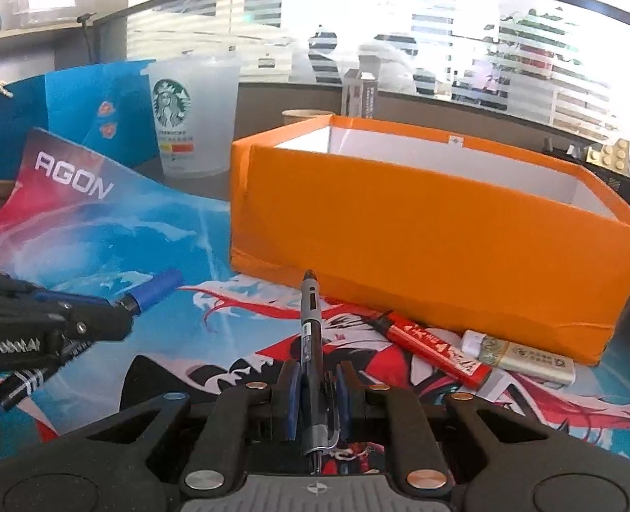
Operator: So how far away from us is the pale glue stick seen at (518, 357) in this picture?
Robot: around 20.3 cm
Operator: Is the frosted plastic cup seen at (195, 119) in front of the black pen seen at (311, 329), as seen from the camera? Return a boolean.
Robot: false
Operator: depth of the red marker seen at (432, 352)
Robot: around 20.7 cm
